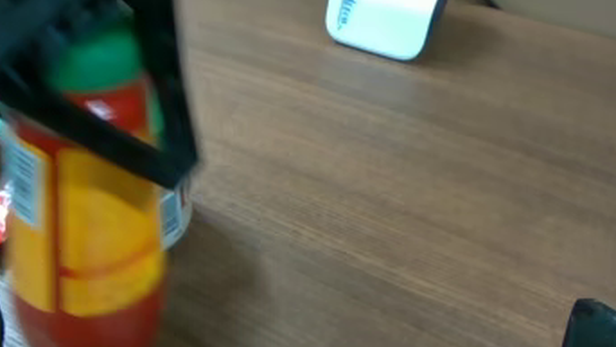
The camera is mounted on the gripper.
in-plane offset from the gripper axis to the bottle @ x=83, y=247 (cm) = left 6.8; down 5.2
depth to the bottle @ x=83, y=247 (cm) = 19.6
